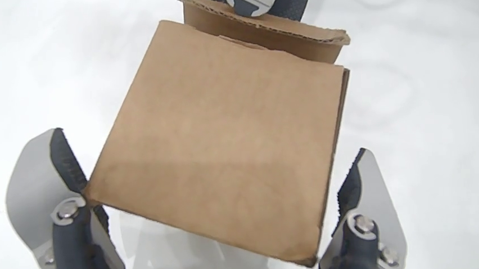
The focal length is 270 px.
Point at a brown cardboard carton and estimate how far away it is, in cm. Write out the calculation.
Location: (236, 106)
Edges: (125, 99), (334, 150)
Apparent size = √((334 - 125)² + (150 - 99)²) = 215 px
Physical size ≈ 8.1 cm
Distance = focal length · physical size / apparent size = 270 · 8.1 / 215 = 10.2 cm
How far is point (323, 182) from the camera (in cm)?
9.3
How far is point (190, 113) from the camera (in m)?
0.10
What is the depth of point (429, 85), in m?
0.20
